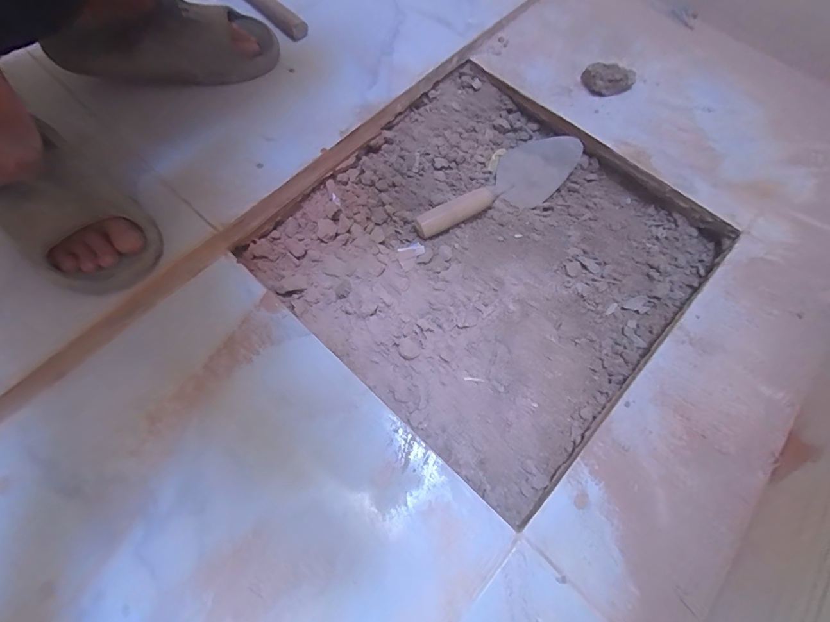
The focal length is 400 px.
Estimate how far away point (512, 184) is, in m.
0.56
